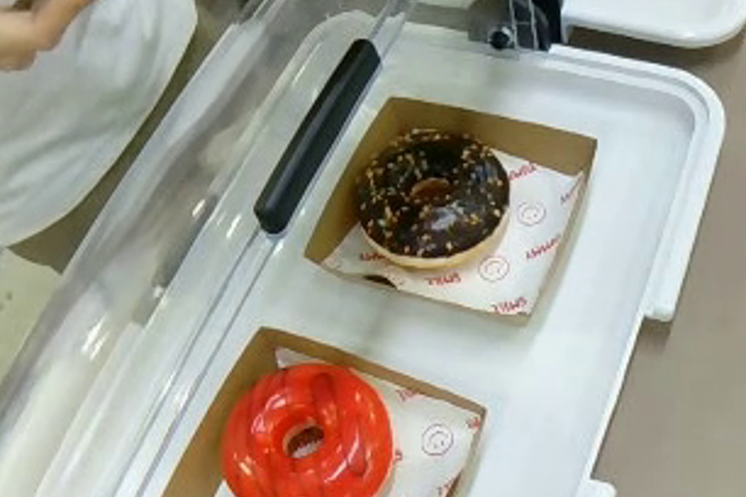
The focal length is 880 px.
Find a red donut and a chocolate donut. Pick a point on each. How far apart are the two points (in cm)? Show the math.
Red donut: at (320, 483), depth ≈ 43.0 cm
Chocolate donut: at (435, 191), depth ≈ 52.5 cm
Gap in the image plane ≈ 16.3 cm
Depth gap = 52.5 − 43.0 = 9.5 cm
Distance = √(gap in the image plane² + depth gap²) = √(16.3² + 9.5²) = 18.9 cm
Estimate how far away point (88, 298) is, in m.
0.326
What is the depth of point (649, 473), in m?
0.455
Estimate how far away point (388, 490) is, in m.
0.455
